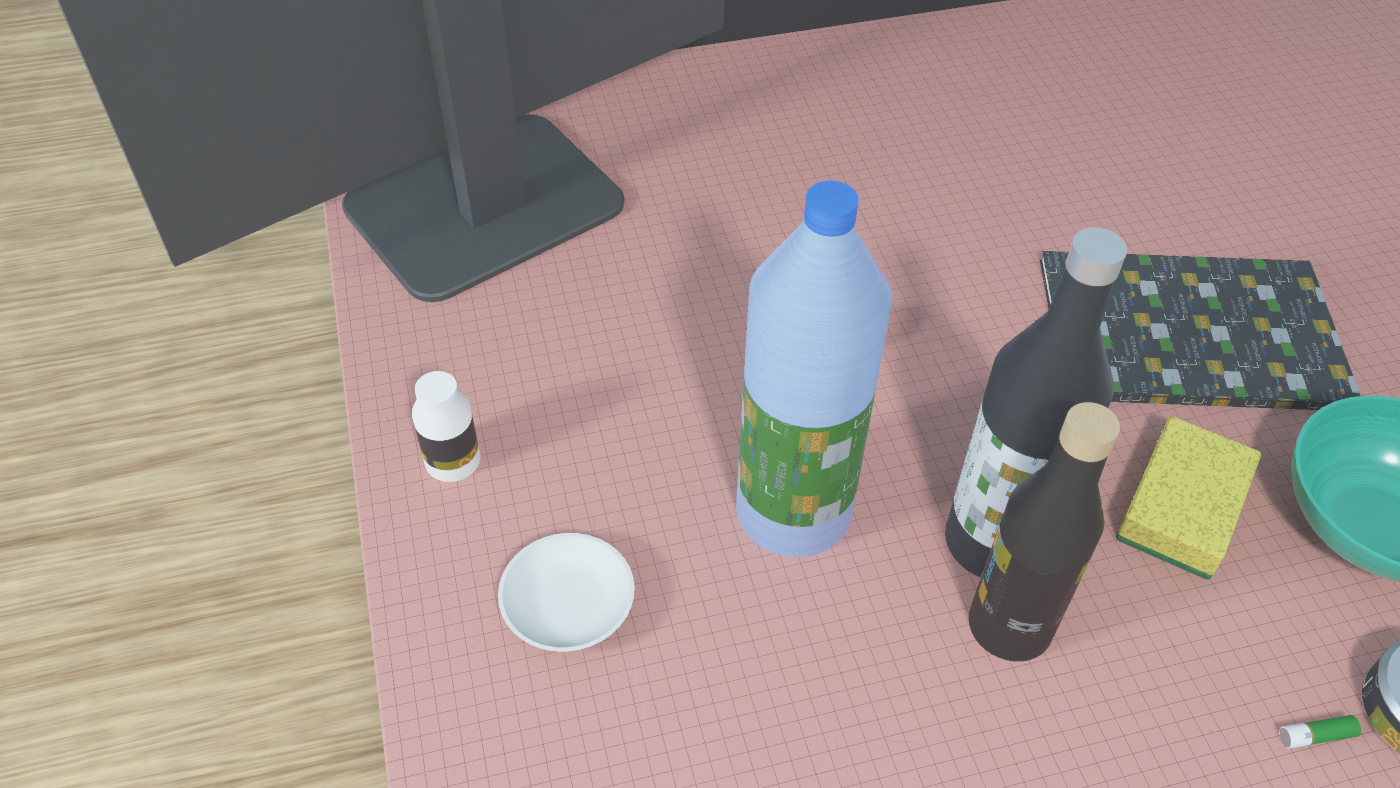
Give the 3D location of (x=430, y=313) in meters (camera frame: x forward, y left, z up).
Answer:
(1.081, 0.230, 0.069)

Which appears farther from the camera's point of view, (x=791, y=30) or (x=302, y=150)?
(x=791, y=30)

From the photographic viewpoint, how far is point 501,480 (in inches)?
38.25

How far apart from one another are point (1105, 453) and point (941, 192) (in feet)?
1.694

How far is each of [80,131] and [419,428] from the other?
162.7 cm

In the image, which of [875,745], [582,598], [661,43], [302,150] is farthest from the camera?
[661,43]

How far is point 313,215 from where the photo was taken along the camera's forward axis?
2.082 metres

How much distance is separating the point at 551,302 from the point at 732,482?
0.795ft

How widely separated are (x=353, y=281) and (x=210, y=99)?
0.224 m

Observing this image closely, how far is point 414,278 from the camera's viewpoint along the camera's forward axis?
3.586ft

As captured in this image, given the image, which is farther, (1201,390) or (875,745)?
(1201,390)

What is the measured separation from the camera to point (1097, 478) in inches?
29.21

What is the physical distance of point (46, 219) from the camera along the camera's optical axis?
206.8 cm

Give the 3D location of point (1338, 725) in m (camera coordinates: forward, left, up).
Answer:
(0.837, -0.422, -0.219)

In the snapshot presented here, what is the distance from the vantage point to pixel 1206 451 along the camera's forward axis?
37.69 inches

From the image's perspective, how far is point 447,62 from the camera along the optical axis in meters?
0.996

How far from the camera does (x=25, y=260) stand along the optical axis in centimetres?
200.8
